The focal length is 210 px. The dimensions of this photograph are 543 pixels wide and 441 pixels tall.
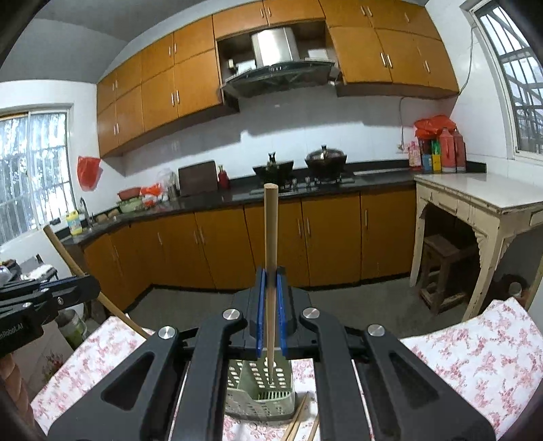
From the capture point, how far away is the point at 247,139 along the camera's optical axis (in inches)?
69.89

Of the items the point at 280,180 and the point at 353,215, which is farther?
the point at 280,180

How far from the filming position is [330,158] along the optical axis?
1343mm

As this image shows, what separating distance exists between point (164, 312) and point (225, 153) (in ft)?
4.960

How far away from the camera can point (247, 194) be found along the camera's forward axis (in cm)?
144.9

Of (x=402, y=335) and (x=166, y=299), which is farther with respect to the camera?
(x=166, y=299)

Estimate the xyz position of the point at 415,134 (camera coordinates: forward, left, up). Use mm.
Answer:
(1433, -1293, 767)

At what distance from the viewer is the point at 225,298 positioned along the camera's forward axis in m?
1.596

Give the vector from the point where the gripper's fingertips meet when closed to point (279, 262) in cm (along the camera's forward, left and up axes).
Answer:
(131.9, -5.4, -25.4)

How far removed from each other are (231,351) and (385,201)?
1358mm

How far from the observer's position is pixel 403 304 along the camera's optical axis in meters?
1.100

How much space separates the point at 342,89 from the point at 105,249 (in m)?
2.268

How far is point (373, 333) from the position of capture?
0.063m

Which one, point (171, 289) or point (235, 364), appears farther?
point (171, 289)

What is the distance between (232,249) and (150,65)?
1881mm

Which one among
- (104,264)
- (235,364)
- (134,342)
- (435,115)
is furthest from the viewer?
(435,115)

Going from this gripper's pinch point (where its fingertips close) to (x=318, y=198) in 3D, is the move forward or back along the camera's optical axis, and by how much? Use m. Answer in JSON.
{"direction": "forward", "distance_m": 1.140}

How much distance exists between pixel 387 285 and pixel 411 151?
1159mm

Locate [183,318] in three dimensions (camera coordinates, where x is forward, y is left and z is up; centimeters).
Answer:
(137.1, 66.5, -74.2)

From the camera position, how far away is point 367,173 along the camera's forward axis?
5.142 ft

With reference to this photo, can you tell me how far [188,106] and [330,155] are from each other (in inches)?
45.69

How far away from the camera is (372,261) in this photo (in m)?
1.339

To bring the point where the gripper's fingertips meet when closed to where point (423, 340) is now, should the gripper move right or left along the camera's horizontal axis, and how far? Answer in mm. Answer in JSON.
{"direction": "right", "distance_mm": 311}

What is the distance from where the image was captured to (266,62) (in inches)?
50.17

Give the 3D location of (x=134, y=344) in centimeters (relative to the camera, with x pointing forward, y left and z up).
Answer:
(38.5, 35.3, -32.2)

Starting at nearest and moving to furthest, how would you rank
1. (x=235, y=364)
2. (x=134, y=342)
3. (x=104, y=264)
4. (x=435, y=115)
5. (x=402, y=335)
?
(x=235, y=364) < (x=134, y=342) < (x=402, y=335) < (x=104, y=264) < (x=435, y=115)

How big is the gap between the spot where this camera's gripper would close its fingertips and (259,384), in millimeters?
260
